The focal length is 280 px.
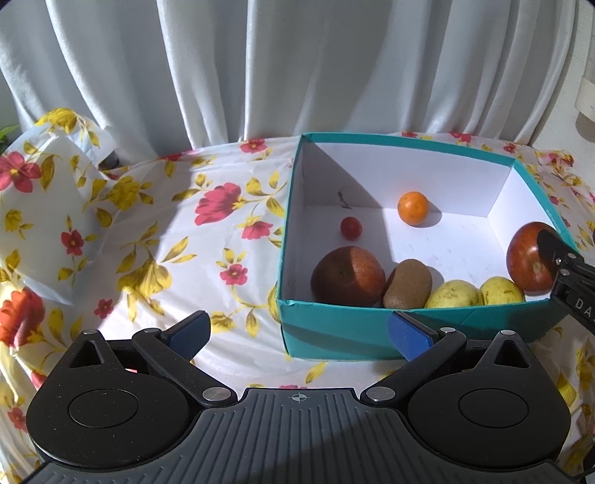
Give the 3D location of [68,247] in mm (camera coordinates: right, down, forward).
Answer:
(-317, 2, 288)

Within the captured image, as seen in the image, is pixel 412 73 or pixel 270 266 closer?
pixel 270 266

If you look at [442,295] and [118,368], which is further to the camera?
[442,295]

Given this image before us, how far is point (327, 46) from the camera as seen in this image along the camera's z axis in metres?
0.350

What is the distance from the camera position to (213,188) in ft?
1.339

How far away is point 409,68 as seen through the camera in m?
0.393

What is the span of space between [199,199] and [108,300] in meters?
0.198

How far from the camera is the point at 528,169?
438mm

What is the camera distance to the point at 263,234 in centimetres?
34.3

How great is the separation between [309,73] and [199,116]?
19.3 centimetres

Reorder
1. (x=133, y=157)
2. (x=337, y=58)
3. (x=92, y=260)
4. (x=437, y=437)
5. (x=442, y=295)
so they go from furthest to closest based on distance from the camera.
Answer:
(x=133, y=157) → (x=337, y=58) → (x=92, y=260) → (x=442, y=295) → (x=437, y=437)

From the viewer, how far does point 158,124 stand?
0.426m

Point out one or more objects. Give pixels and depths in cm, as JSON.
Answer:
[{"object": "teal box", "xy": [335, 328], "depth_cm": 17.8}, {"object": "flowered tablecloth", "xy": [156, 238], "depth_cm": 34.7}]

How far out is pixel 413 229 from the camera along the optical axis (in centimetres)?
34.0

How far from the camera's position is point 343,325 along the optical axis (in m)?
0.175

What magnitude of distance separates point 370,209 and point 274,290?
17.2 cm

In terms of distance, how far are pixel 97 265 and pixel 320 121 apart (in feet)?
1.432

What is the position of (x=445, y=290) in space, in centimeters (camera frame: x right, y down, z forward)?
(13.0, 4.0, 21.9)
